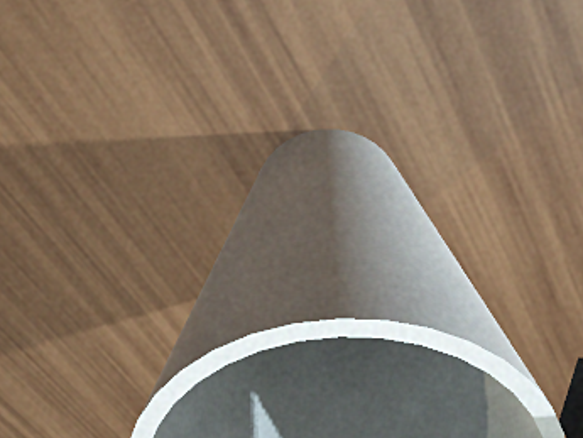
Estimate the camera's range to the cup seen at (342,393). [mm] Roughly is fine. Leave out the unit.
139
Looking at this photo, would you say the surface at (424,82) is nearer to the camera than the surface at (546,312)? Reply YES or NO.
YES
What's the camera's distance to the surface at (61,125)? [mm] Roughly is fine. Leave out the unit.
168
